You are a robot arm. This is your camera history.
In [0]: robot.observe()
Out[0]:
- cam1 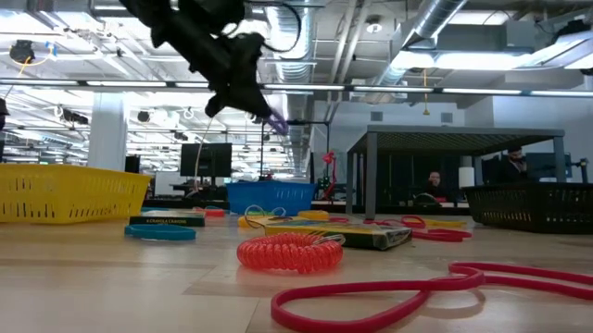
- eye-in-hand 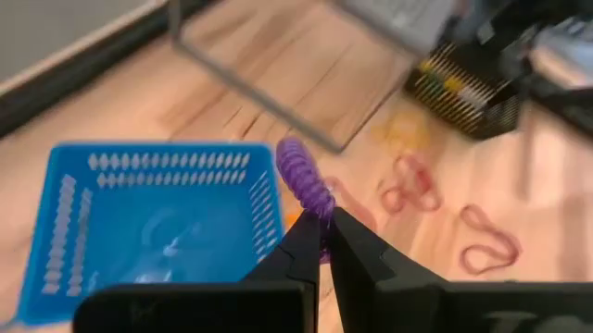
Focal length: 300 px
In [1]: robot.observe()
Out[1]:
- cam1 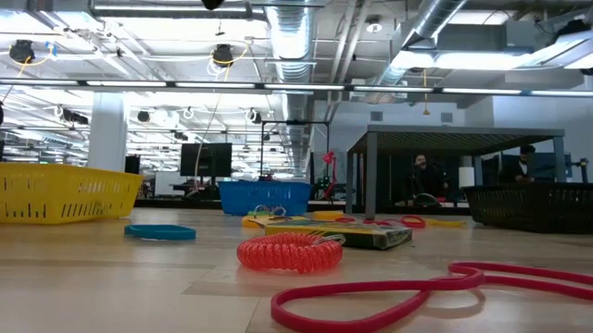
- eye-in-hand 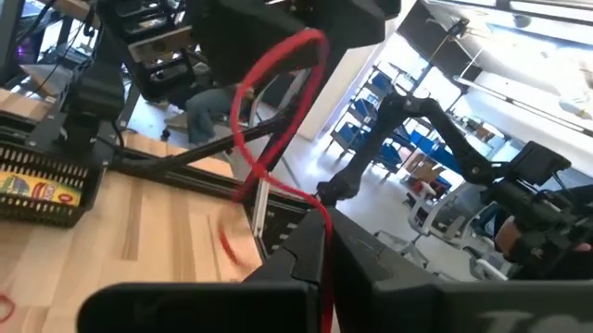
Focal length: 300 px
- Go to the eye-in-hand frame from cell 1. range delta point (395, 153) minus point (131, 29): 501.6 centimeters
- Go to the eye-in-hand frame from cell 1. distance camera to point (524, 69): 421.5 centimeters
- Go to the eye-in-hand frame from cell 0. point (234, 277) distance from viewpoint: 24.5 centimeters
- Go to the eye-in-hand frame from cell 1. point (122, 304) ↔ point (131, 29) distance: 17.1 centimeters
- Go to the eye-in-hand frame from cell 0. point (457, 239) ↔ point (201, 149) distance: 28.5 centimeters
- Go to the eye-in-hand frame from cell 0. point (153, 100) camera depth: 29.8 centimeters
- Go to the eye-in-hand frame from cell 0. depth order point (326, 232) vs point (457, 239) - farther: Point (457, 239)
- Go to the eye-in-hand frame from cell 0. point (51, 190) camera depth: 18.5 centimeters
